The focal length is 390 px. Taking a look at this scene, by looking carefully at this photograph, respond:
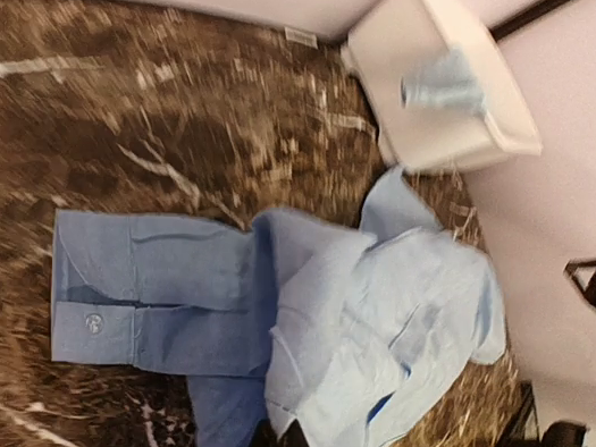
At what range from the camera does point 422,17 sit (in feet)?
1.398

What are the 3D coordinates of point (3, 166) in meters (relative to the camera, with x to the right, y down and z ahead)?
(-0.209, -0.042, 0.221)

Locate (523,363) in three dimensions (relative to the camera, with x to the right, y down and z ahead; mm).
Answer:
(512, 309, 737)

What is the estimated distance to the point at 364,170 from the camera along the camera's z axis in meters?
0.501

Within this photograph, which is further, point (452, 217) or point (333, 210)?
point (452, 217)

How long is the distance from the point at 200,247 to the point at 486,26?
73.5cm

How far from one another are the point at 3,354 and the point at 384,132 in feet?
1.653

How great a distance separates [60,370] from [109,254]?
0.089m

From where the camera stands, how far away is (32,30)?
25.7 centimetres

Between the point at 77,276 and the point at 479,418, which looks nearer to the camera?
the point at 77,276

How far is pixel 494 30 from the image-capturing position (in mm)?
675

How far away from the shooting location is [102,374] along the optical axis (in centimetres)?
22.9

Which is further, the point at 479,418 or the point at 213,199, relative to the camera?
the point at 479,418

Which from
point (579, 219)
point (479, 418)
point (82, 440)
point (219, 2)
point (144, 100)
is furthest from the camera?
point (579, 219)

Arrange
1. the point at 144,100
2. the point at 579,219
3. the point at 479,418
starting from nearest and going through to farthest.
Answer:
the point at 144,100 → the point at 479,418 → the point at 579,219

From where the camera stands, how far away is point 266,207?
1.221 feet

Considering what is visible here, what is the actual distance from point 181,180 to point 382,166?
0.306m

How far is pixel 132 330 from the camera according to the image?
9.61 inches

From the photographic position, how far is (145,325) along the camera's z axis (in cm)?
24.9

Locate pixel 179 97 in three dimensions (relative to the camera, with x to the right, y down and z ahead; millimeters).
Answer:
(-110, -120, 343)

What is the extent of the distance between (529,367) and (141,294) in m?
0.834

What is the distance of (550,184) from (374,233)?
0.477 metres

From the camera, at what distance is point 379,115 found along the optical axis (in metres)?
0.523
